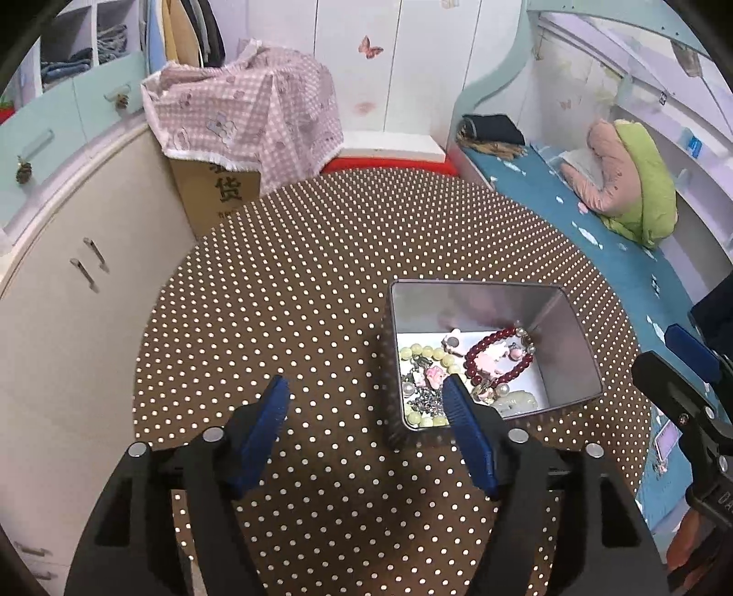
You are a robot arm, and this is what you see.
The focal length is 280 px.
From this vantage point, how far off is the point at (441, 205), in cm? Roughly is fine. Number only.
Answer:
36
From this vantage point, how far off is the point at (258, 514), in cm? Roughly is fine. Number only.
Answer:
14
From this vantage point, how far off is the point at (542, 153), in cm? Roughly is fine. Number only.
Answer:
132
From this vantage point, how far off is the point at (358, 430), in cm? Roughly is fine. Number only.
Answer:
19
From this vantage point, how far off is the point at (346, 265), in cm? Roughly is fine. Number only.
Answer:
28
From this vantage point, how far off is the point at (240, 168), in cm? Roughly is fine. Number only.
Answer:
72
